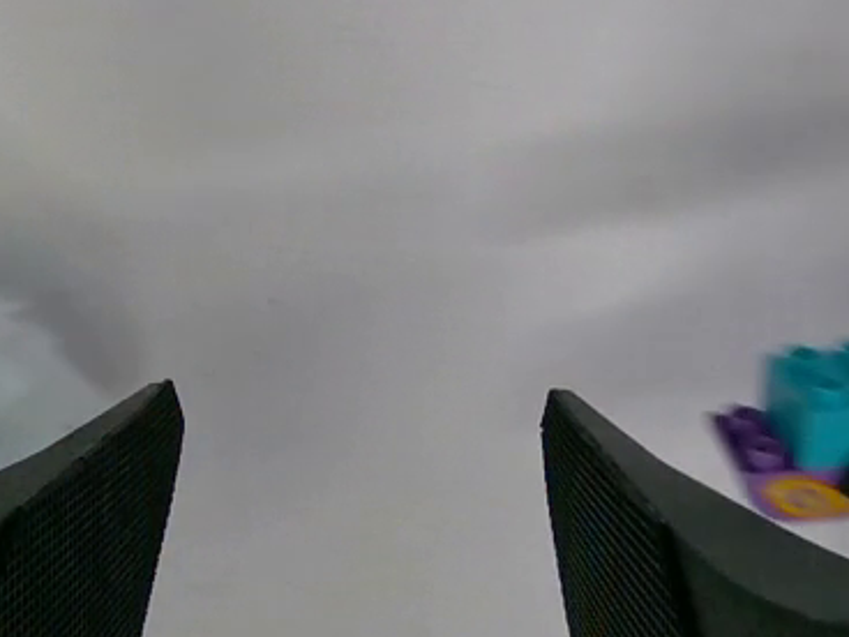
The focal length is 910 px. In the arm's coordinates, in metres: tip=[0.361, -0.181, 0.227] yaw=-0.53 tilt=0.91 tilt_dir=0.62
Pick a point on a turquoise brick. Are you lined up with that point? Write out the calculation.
Turquoise brick: pixel (840, 402)
Spot straight below the gripper: (112, 293)
Gap right in the image ≈ 0.153 m
Gap up in the image ≈ -0.018 m
Image right, in the arm's axes = (cos(yaw), sin(yaw)) = (cos(-0.53), sin(-0.53)) = (0.863, -0.506)
Image up, in the arm's axes = (-sin(yaw), cos(yaw)) = (0.506, 0.863)
Move = gap right × image right + gap up × image up = 0.153 × (0.863, -0.506) + (-0.018) × (0.506, 0.863) = (0.123, -0.093) m
Goal = tip + move = (0.361, -0.181) + (0.123, -0.093) = (0.484, -0.274) m
Distance to move = √(0.123² + (-0.093)²) = 0.154 m
Lined up (within 0.02 m)? 0.154 ≥ 0.02, so no
